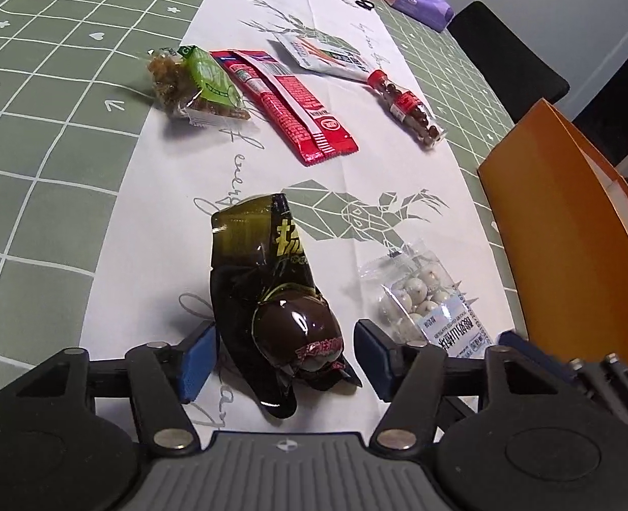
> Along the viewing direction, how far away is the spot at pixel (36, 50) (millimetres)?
200 millimetres
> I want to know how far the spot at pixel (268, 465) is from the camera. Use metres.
0.053 metres
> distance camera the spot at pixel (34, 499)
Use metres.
0.036 metres
